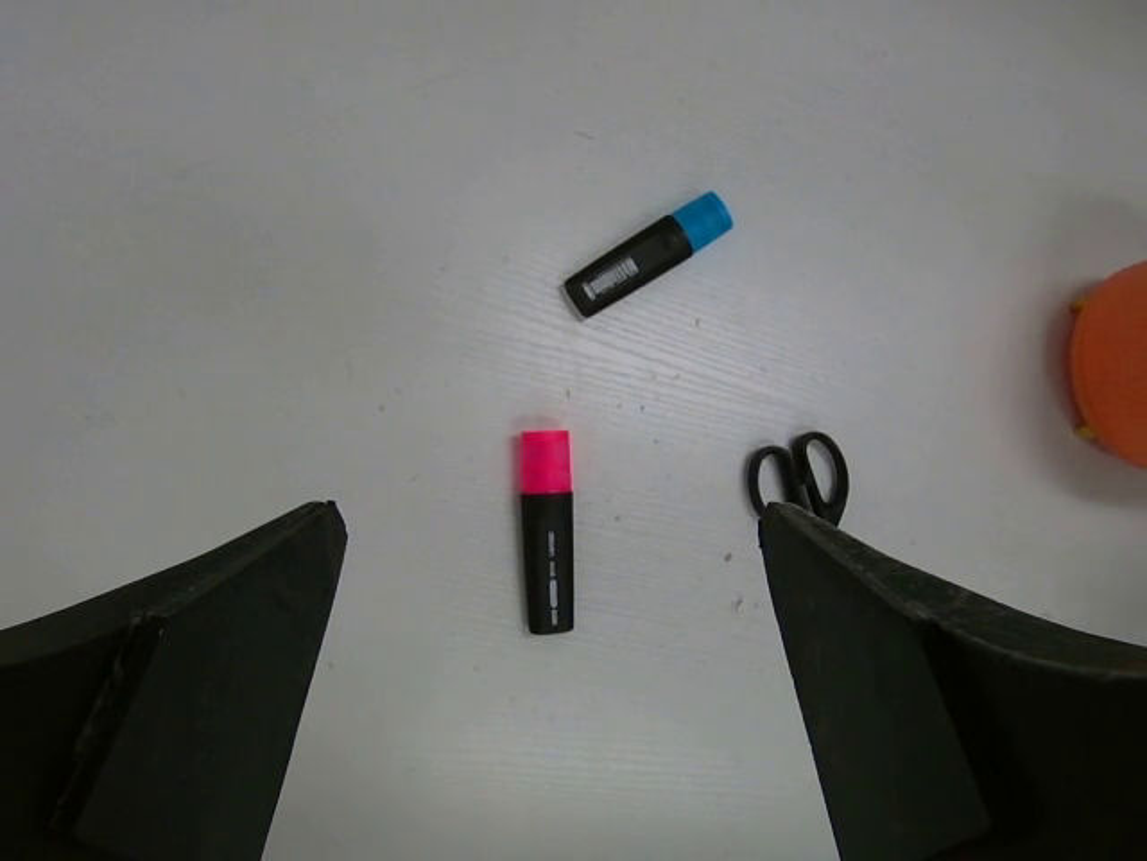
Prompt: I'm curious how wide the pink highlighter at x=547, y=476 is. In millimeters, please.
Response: 26 mm

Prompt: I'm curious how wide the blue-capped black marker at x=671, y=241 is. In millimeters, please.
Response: 25 mm

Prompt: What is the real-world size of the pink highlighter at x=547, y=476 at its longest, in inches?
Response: 4.0 in

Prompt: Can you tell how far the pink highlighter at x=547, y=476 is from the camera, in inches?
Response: 14.0 in

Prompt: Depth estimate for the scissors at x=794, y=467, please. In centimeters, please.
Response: 40.8 cm

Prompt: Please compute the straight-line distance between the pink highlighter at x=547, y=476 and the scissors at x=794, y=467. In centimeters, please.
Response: 15.1 cm

